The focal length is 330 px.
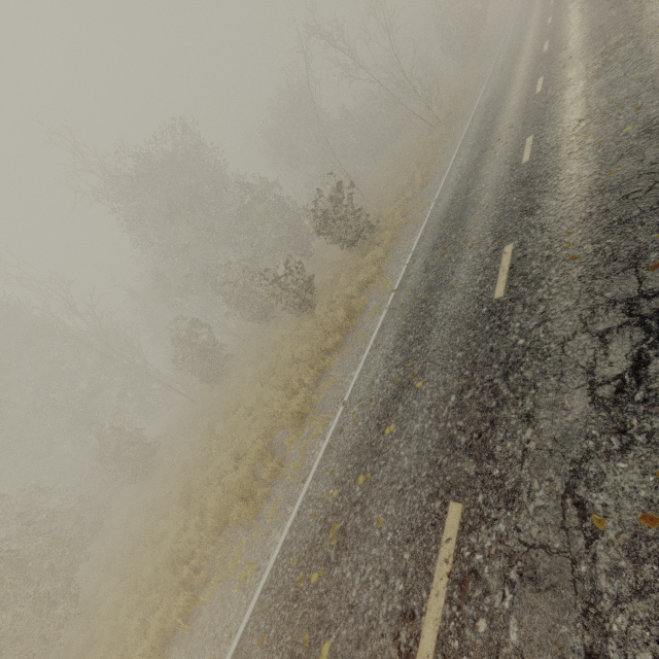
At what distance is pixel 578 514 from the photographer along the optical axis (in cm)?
295

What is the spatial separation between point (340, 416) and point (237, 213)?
2027 cm

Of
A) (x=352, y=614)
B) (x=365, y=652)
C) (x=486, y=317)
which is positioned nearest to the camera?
(x=365, y=652)

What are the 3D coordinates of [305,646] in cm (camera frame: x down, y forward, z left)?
(405, 421, 31)

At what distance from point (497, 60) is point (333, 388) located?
25.2 metres

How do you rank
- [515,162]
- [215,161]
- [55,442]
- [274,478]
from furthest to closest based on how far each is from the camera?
[215,161]
[55,442]
[515,162]
[274,478]

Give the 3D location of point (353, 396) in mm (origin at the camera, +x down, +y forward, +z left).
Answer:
(1539, 7520, -552)

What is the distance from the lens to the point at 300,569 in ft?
17.1

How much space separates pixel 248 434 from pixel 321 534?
656 cm

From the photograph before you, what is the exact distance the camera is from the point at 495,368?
474cm

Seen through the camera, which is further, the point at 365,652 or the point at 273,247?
the point at 273,247

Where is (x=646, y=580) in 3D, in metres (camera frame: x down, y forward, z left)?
(1.83, 2.41, -2.32)

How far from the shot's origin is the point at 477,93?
806 inches

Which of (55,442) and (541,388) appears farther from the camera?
(55,442)

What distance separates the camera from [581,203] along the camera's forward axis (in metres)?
5.68

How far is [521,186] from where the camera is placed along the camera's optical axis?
766cm

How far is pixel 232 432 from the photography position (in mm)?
12891

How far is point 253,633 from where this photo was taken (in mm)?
5125

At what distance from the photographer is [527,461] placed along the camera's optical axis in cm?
357

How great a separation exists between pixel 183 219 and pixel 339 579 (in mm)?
21010

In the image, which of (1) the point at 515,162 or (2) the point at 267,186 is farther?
(2) the point at 267,186
